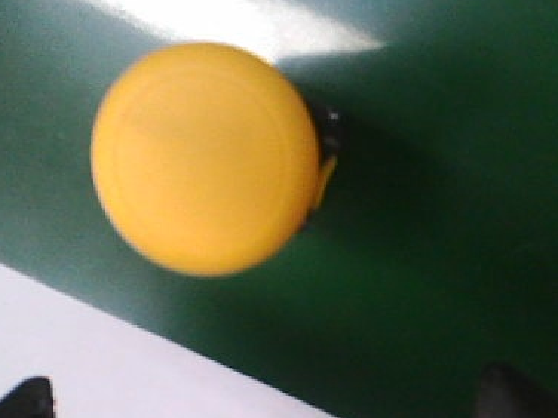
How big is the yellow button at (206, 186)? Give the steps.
Actual size ≈ 3.3 cm
Opposite edges: (195, 45), (214, 274)
Size in pixels = √((214 − 195)² + (274 − 45)²) = 230 px
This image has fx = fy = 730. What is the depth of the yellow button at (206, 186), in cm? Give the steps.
Distance = focal length × actual size / size in pixels = 730 × 3.3 / 230 = 10.5 cm
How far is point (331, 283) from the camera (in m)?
0.196
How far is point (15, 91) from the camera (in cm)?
19.6
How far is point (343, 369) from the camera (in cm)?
20.1
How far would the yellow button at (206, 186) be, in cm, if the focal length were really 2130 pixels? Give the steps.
Distance = focal length × actual size / size in pixels = 2130 × 3.3 / 230 = 30.6 cm
